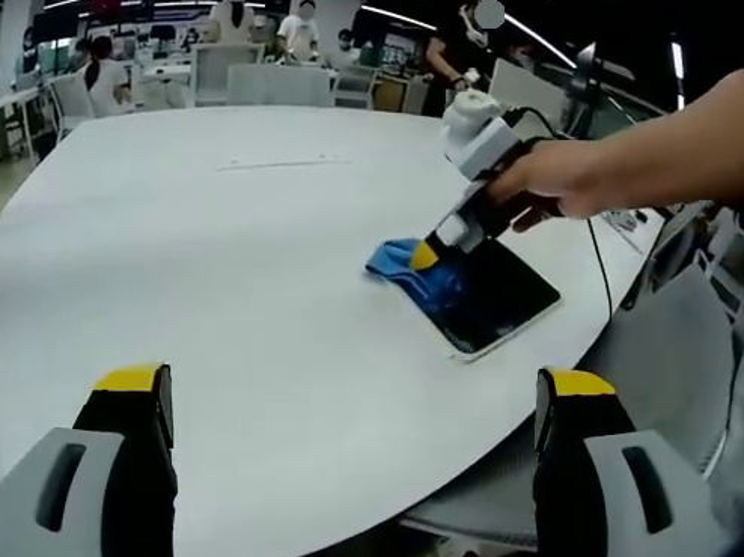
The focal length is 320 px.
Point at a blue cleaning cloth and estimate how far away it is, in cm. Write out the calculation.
Pixel: (432, 286)
Edges: (380, 246), (456, 301)
Size in the image = sqrt((456 - 380)^2 + (301 - 246)^2) = 94 px
Real size ≈ 11.3 cm
Depth = focal length * real size / size in the image = 320 * 11.3 / 94 = 38.5 cm
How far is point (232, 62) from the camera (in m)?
1.580
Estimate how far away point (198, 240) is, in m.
0.397
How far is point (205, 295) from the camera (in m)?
0.317
